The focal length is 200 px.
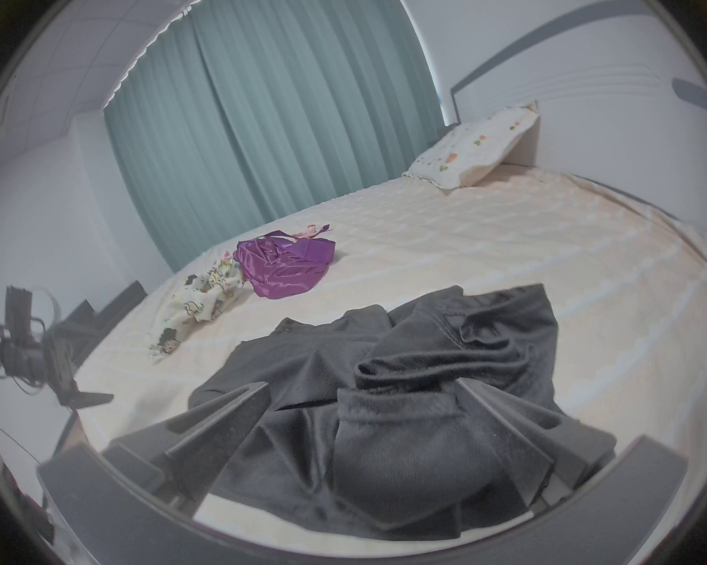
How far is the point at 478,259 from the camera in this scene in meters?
0.246

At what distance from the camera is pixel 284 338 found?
0.188 metres

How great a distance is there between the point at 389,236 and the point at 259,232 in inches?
37.56

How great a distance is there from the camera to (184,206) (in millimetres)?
1612

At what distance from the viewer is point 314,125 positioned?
4.074 feet

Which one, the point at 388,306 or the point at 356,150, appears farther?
the point at 356,150

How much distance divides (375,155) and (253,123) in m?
0.992

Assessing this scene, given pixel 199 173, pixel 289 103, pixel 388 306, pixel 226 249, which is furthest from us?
pixel 199 173

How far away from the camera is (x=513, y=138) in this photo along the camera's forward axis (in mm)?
410

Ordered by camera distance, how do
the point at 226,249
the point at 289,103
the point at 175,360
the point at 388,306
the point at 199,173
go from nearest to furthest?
the point at 388,306 → the point at 175,360 → the point at 226,249 → the point at 289,103 → the point at 199,173

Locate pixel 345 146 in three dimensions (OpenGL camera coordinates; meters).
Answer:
(-0.058, 0.995, -1.321)

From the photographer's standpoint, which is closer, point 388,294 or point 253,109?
point 388,294

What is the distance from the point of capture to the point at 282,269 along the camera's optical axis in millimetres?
351

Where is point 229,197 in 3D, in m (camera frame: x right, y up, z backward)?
(-1.109, 0.755, -1.559)

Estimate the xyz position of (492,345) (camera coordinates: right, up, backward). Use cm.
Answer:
(9.9, -4.5, -12.3)

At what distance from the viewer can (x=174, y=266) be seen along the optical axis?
2039 millimetres

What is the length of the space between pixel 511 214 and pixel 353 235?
13.55 inches

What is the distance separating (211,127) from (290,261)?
6.107 ft

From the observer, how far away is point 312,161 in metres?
1.390

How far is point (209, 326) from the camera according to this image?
342mm

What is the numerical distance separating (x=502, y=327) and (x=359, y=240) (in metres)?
0.346

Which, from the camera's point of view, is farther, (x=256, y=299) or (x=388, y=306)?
(x=256, y=299)

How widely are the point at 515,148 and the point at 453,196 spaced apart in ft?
1.321
